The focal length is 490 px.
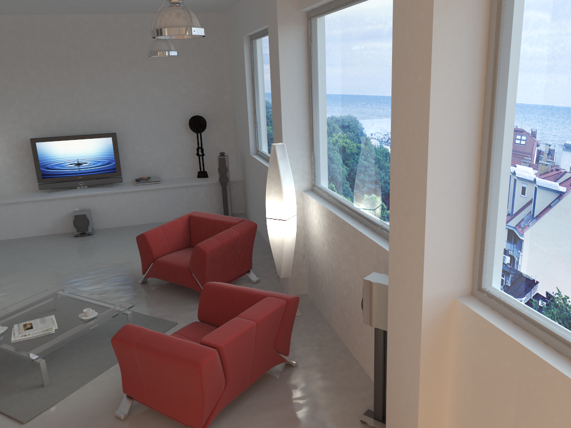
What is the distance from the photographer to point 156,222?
8.70m

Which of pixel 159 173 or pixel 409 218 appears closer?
pixel 409 218

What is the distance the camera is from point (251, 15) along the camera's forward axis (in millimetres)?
6774

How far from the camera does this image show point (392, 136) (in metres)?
2.79

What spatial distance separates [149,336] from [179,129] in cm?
611

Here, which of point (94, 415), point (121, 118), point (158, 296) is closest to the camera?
point (94, 415)

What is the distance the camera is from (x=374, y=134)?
3.75 meters

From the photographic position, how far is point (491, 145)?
246 cm

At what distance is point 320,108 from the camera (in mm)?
4875

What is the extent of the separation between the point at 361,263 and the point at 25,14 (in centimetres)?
710

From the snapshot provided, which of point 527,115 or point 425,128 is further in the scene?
point 425,128

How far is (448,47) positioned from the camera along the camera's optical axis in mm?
2336

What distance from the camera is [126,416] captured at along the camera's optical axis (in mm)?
3690

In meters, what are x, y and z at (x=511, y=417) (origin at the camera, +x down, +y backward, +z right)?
(0.98, -2.37, 1.08)

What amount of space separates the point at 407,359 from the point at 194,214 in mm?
4022

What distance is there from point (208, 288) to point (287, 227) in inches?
40.2

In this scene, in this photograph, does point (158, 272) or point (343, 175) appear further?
point (158, 272)

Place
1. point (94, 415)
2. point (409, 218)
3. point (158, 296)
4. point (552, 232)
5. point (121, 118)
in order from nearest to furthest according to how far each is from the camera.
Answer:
point (552, 232), point (409, 218), point (94, 415), point (158, 296), point (121, 118)

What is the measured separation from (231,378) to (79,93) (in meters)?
6.66

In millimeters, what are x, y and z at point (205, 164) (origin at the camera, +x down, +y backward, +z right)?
(-936, -9278, -1501)

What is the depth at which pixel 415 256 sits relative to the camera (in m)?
2.69

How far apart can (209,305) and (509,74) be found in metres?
2.96

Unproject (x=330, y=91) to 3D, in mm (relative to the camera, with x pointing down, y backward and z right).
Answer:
(-1133, -4558, 414)
